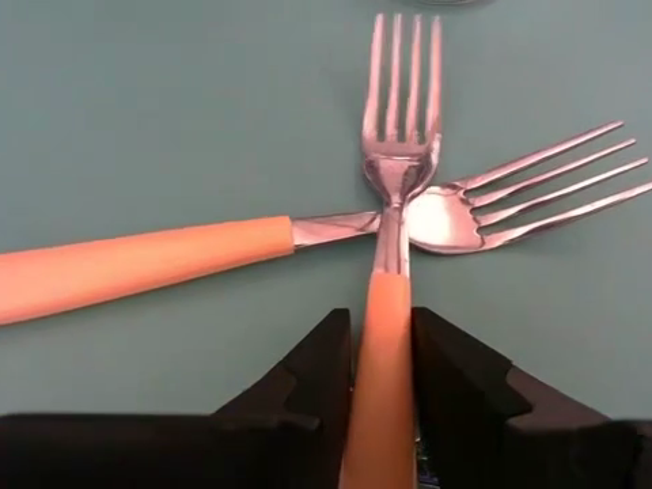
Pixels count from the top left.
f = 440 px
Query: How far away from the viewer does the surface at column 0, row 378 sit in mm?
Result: 112 millimetres
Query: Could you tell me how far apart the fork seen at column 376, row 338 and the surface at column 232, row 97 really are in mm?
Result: 99 millimetres
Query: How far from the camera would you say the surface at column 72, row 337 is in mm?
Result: 115 millimetres
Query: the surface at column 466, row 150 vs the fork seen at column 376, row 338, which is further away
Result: The surface at column 466, row 150
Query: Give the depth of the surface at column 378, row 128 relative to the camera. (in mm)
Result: 135 millimetres
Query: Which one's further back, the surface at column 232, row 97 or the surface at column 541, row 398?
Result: The surface at column 232, row 97
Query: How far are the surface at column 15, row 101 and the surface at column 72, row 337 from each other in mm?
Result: 101 millimetres
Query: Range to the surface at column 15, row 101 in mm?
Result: 162 millimetres
